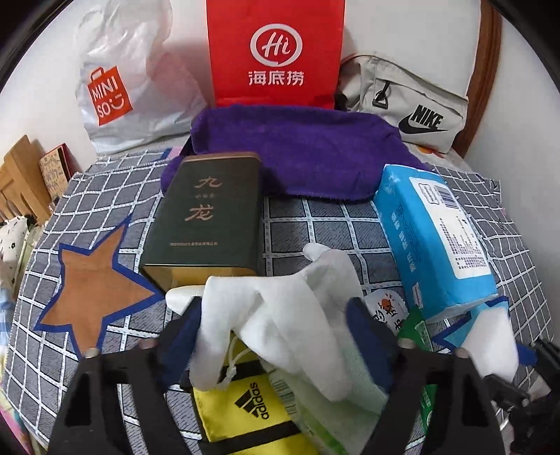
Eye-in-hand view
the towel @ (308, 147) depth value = 29.7 cm
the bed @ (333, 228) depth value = 21.3 cm
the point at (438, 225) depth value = 14.7 cm
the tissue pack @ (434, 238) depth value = 14.0 cm
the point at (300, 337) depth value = 9.1 cm
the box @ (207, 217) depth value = 13.4 cm
